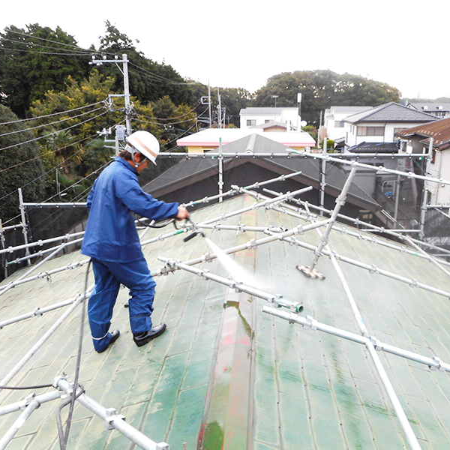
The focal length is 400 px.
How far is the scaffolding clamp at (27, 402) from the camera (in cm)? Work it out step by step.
Edges: (20, 408), (35, 393)
Actual span ≈ 11.9 cm
Span in the image = √((35 − 20)² + (408 − 393)²) = 21 px
Depth = focal length × actual span ÷ span in the image = 400 × 11.9 ÷ 21 = 226.7 cm
